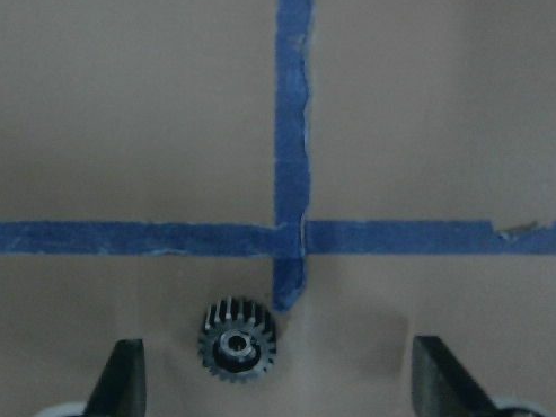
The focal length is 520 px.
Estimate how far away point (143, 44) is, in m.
0.136
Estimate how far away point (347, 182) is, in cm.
14.2
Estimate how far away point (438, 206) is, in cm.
14.3
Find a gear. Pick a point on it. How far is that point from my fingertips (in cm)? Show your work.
Where the fingertips would meet: pixel (275, 356), depth ≈ 16.0 cm
Gear: pixel (238, 349), depth ≈ 14.8 cm
Forward = object depth - fingertip depth = 14.8 - 16.0 = -1.2 cm
Right of the fingertips ≈ -1.2 cm
Down from the fingertips ≈ -0.6 cm
Distance = √(forward² + right² + down²) = √((-1.2)² + (-1.2)² + (-0.6)²) = 1.8 cm
